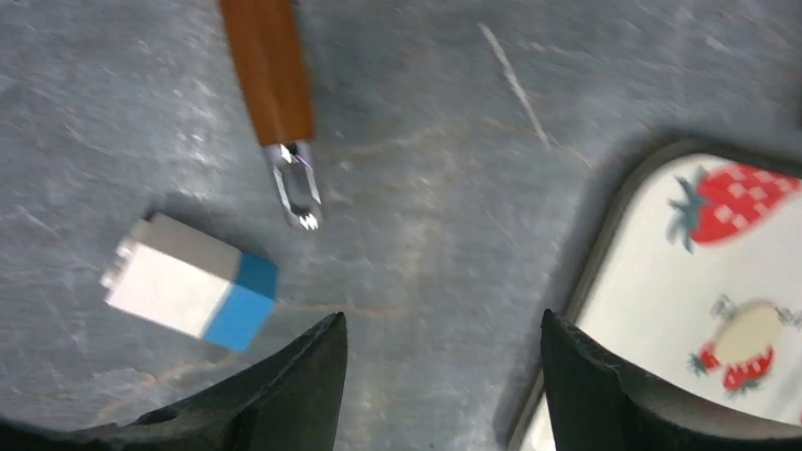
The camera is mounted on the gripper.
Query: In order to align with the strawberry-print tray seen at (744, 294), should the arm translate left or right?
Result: right
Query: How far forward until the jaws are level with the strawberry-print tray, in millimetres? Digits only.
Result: 116
